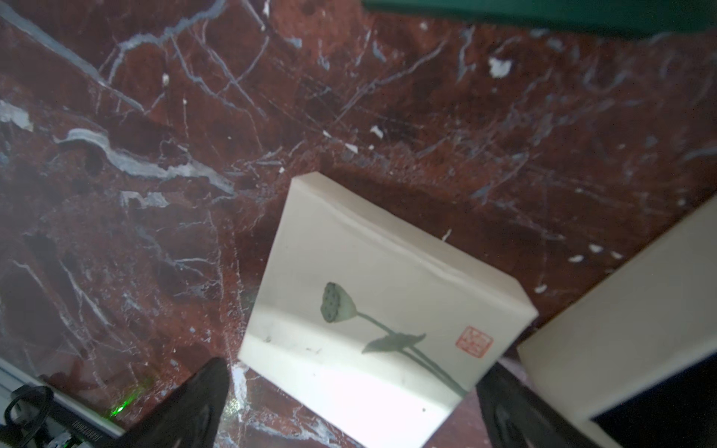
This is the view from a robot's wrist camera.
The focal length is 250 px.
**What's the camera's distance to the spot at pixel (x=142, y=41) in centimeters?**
11.5 centimeters.

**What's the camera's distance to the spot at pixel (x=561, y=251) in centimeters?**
8.8 centimeters.

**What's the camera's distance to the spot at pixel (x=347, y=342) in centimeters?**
9.9 centimeters.

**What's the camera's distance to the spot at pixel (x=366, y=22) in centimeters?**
8.7 centimeters.

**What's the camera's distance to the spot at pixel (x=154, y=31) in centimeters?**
11.2 centimeters.

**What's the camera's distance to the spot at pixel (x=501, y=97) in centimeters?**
8.1 centimeters.

